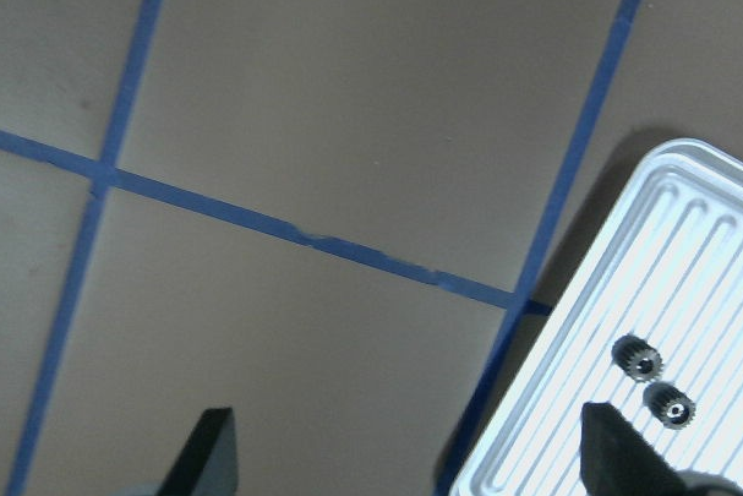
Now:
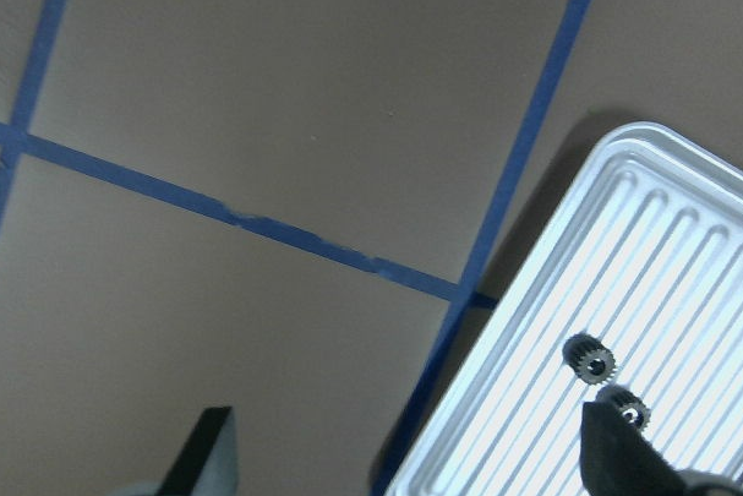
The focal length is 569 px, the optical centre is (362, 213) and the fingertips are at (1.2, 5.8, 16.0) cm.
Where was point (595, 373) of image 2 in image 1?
[643, 372]
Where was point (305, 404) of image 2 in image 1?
[372, 409]
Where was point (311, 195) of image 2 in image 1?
[375, 215]
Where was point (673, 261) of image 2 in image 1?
[714, 264]
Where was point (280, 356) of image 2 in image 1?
[348, 365]
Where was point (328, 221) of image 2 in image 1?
[392, 238]
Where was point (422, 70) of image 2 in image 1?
[476, 97]
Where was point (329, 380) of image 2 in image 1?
[395, 386]
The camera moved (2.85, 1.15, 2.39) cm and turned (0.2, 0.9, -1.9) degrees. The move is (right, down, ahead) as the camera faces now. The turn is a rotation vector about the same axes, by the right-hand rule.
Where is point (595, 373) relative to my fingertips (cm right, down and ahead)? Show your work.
Match in image 1: (643, 372)
Lens distortion: small
Corrected for the turn = (643, 372) rotated by (-0.2, -0.9, 1.9) degrees = (627, 382)
Disparity in x = 627 - 595 = 32 px
Pixels from centre = 627 - 362 = 265 px
Depth = (focal length * move right - pixels from centre * move ahead) / disparity = (569 * 2.85 - 265 * 2.39) / 32 = (1621.65 - 633.35) / 32 = 988.3 / 32 = 30.9 cm
Right of the camera = (x - centre x) * depth / focal length = (595 - 362) * 30.9 / 569 = 12.7 cm
Down from the camera = (y - centre y) * depth / focal length = (373 - 213) * 30.9 / 569 = 8.7 cm
Offset = (right, down, depth) - fingertips = (12.7, 8.7, 30.9) - (1.2, 5.8, 16.0) = (11.5, 2.9, 14.9) cm
If I closed now, would that point be between the fingertips? no
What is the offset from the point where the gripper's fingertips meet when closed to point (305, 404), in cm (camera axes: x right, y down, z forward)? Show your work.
Match in image 1: (372, 409)
Lens distortion: small
Corrected for the turn = (372, 409) rotated by (-0.2, -0.9, 1.9) degrees = (357, 411)
Disparity in x = 357 - 305 = 52 px
Pixels from centre = 357 - 362 = -5 px
Depth = (focal length * move right - pixels from centre * move ahead) / disparity = (569 * 2.85 - (-5) * 2.39) / 52 = (1621.65 - (-11.95)) / 52 = 1633.6 / 52 = 31.4 cm
Right of the camera = (x - centre x) * depth / focal length = (305 - 362) * 31.4 / 569 = -3.1 cm
Down from the camera = (y - centre y) * depth / focal length = (404 - 213) * 31.4 / 569 = 10.5 cm
Offset = (right, down, depth) - fingertips = (-3.1, 10.5, 31.4) - (1.2, 5.8, 16.0) = (-4.3, 4.7, 15.4) cm
If I closed now, would that point be between the fingertips? no
